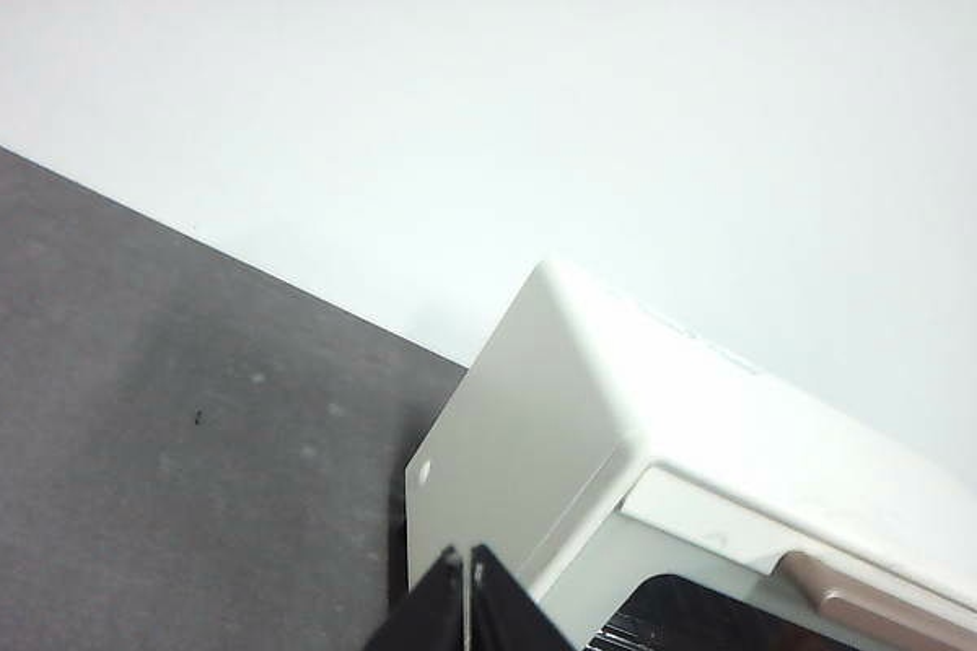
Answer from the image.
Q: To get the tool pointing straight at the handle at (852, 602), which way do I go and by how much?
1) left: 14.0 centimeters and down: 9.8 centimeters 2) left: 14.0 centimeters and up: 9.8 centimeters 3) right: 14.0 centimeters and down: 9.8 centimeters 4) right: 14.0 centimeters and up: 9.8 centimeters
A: 3)
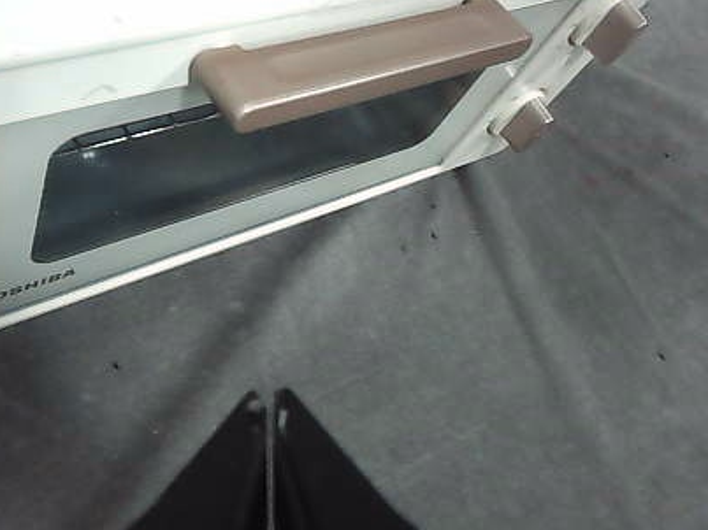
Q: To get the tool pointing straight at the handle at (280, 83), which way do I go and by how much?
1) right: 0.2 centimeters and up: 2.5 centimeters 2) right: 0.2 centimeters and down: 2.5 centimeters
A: 1)
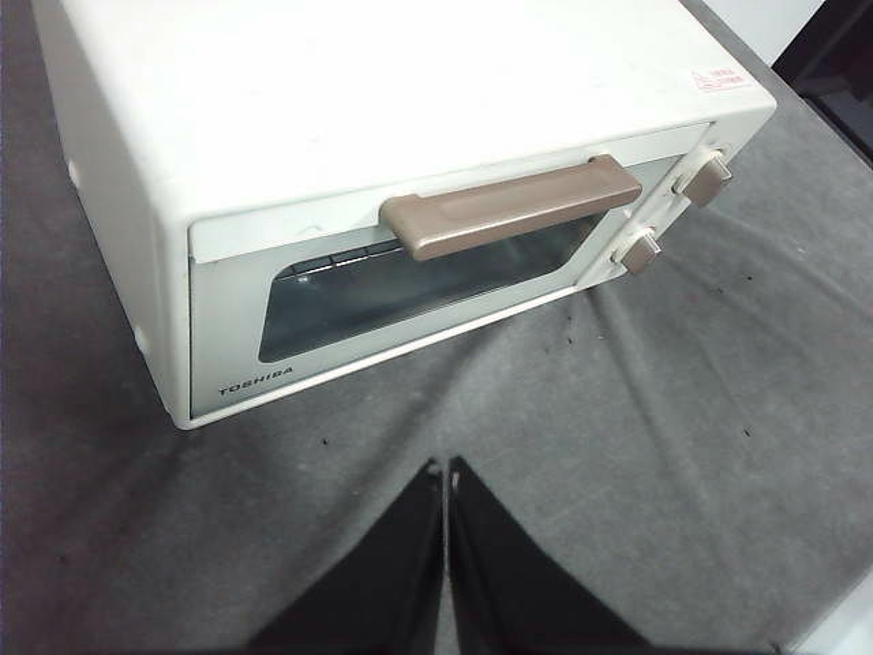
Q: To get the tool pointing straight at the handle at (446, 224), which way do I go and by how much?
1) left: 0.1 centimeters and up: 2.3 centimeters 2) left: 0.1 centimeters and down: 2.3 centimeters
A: 1)
